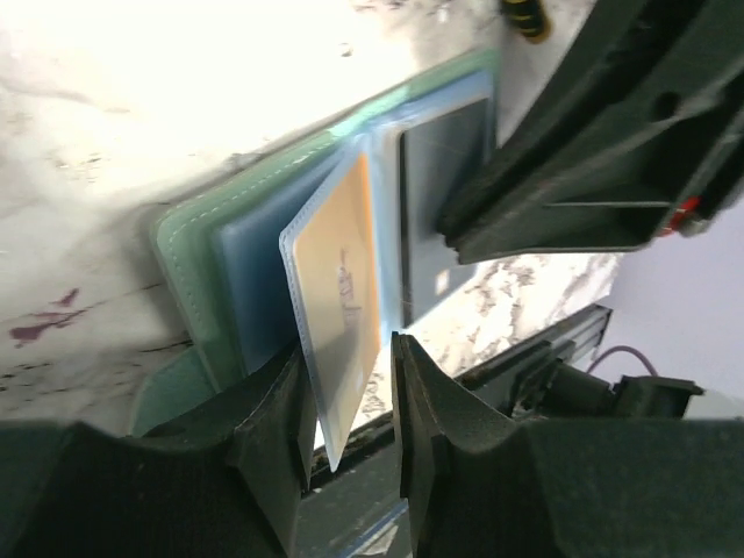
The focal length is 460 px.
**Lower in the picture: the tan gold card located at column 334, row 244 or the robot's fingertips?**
the robot's fingertips

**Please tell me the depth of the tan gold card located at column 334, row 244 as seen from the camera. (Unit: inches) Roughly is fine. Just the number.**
5

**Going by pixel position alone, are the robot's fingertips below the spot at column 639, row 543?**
no

